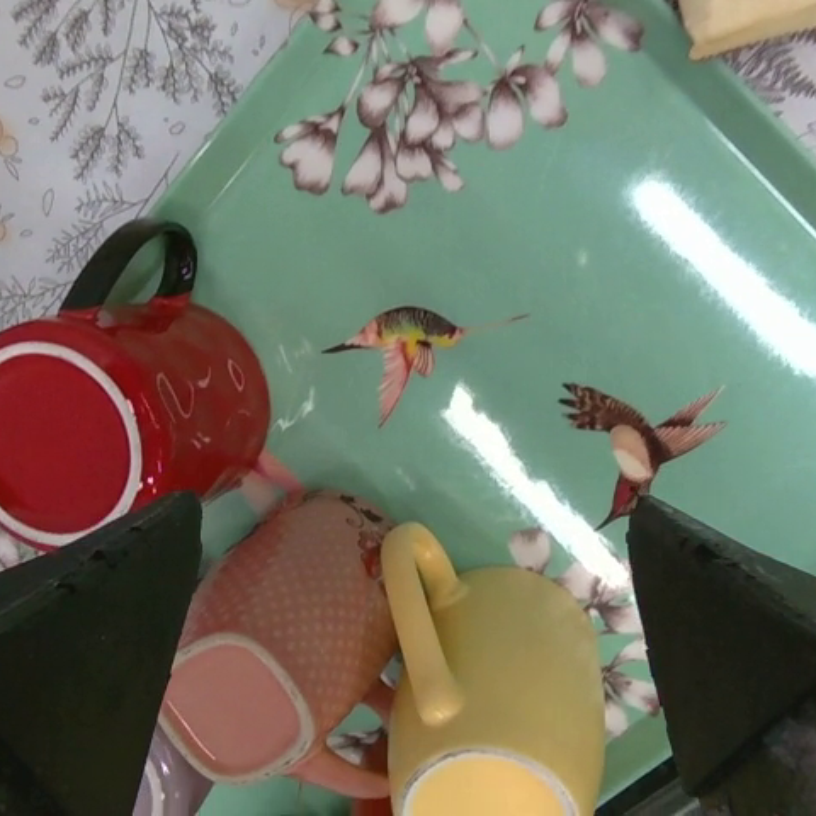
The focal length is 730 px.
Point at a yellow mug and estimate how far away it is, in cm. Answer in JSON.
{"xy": [498, 723], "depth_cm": 22.1}
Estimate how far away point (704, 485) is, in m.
0.29
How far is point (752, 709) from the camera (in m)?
0.09
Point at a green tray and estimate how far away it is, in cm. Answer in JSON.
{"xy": [653, 228], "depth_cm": 27.5}
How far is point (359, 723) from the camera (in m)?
0.34
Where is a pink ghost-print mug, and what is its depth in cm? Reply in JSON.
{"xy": [288, 638], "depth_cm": 22.8}
